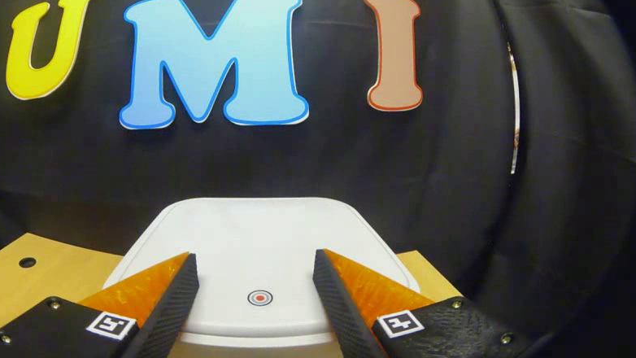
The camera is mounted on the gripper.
**Question:** Which would the camera see as farther away: the surface at 167,189 or the surface at 246,337?
**Answer:** the surface at 167,189

**Question:** What's the camera's distance to the surface at 188,272? Roughly is fine.
**Answer:** The surface at 188,272 sits about 122 millimetres away.

**Question:** What's the camera's distance to the surface at 431,187? Roughly is fine.
**Answer:** The camera is 594 millimetres from the surface at 431,187.

**Question:** What is the distance between the surface at 246,337 and the surface at 51,216, measured point to point? Roughly is fine.
**Answer:** It's about 637 millimetres.

